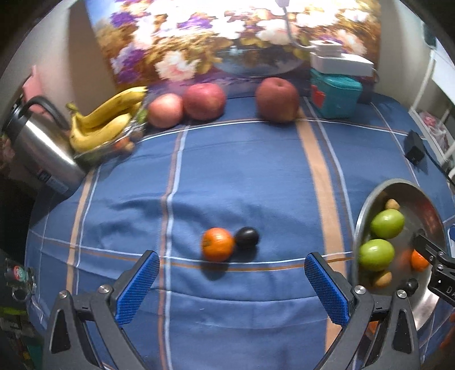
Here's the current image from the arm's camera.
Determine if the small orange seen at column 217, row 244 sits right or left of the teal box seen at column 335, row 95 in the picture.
Left.
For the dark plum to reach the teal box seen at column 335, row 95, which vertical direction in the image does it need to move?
Up.
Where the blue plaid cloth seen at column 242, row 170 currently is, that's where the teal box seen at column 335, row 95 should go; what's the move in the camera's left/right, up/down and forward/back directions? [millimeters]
163 millimetres left; 138 millimetres down; 22 millimetres forward.
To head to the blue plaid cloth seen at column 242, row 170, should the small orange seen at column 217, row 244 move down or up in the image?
Up.
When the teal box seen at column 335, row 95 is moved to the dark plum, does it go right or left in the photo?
Left.
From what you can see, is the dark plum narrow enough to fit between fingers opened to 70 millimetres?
Yes.
